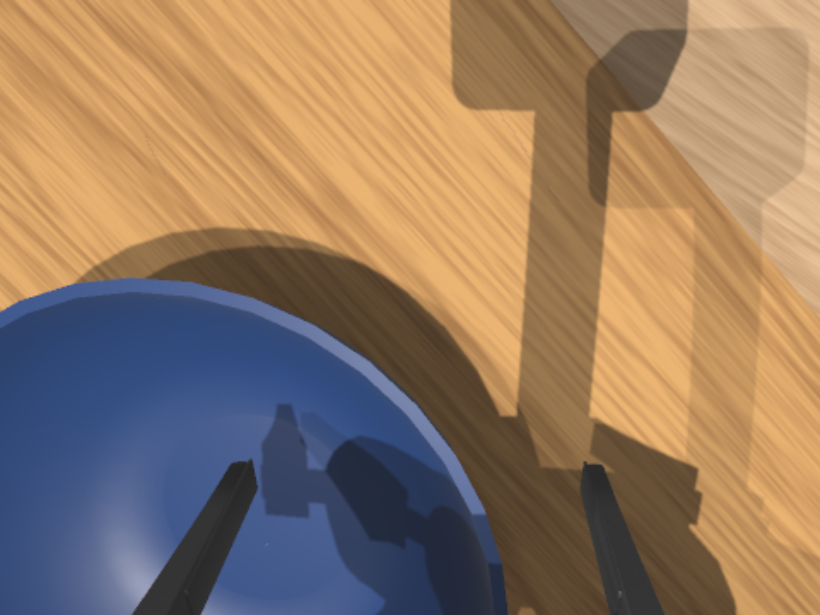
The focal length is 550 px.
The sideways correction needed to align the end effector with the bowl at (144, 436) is 85 mm to the left.
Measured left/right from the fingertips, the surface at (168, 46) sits 67 mm to the left.
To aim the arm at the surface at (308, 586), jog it 38 mm to the left and 57 mm down.
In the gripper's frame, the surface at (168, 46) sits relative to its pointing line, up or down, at 93 mm up.
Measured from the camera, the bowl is 166 mm away.
